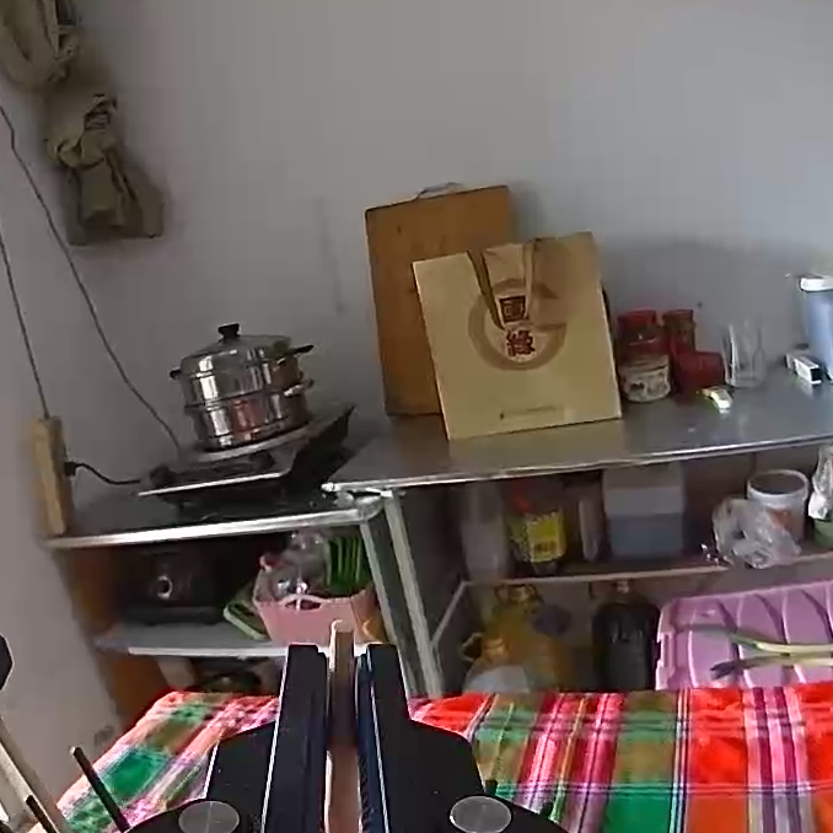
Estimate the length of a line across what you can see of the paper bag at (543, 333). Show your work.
Actual size ~ 30.8 cm
Edge pixels: (430, 351), (608, 323)
Size in the image = sqrt((608 - 430)**2 + (351 - 323)**2) = 180 px
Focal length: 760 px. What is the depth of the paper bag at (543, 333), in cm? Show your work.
Depth = focal length * actual size / size in the image = 760 * 30.8 / 180 = 130.0 cm
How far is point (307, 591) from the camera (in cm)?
133.2
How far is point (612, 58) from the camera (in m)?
1.24
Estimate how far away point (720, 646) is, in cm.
115.8
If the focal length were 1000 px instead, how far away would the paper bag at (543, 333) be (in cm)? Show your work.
Depth = focal length * actual size / size in the image = 1000 * 30.8 / 180 = 171.1 cm
